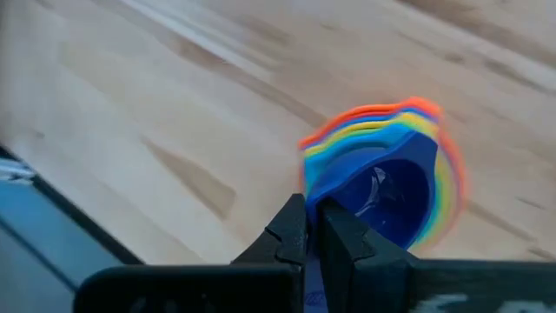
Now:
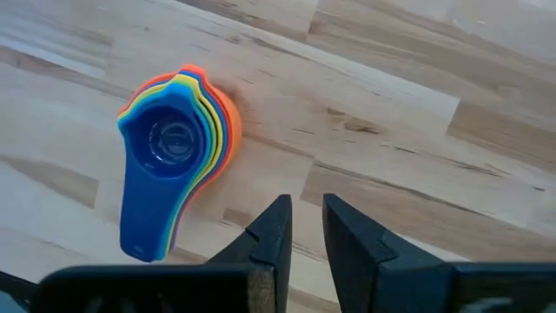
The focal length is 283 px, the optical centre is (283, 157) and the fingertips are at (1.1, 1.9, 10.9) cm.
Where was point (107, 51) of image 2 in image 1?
[278, 50]
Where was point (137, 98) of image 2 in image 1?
[339, 132]
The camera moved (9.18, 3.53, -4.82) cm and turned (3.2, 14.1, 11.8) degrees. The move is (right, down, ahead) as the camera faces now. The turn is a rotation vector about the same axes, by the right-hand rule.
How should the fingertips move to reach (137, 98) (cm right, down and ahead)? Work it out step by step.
Same point in image 1: (339, 132)
Lens distortion: small
With the camera's turn undone = (339, 132) rotated by (-3.2, -14.1, -11.8) degrees = (264, 145)
Parallax in x = 264 - 137 = 127 px
Pixels from centre = 264 - 283 = -19 px
Depth = (focal length * move right - pixels from centre * move ahead) / parallax = (283 * 9.18 - (-19) * (-4.82)) / 127 = (2597.94 - 91.58) / 127 = 2506.36 / 127 = 19.7 cm
Right of the camera = (x - centre x) * depth / focal length = (137 - 283) * 19.7 / 283 = -10.2 cm
Down from the camera = (y - centre y) * depth / focal length = (98 - 157) * 19.7 / 283 = -4.1 cm
Offset = (right, down, depth) - fingertips = (-10.2, -4.1, 19.7) - (1.1, 1.9, 10.9) = (-11.3, -6.0, 8.8) cm
Is that point where the fingertips would close? no
